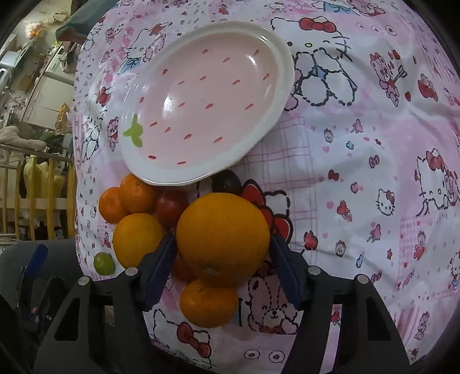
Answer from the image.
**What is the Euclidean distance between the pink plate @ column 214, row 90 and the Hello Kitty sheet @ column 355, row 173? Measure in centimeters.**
Straight-line distance, the pink plate @ column 214, row 90 to the Hello Kitty sheet @ column 355, row 173: 14.8 cm.

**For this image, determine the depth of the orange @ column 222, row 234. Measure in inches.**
Measured from the camera, the orange @ column 222, row 234 is 3.7 in away.

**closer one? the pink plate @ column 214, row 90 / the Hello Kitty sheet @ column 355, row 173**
When the pink plate @ column 214, row 90 and the Hello Kitty sheet @ column 355, row 173 are compared by distance to the camera, the closer is the Hello Kitty sheet.

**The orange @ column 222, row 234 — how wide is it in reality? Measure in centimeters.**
Width-wise, the orange @ column 222, row 234 comes in at 5.8 cm.

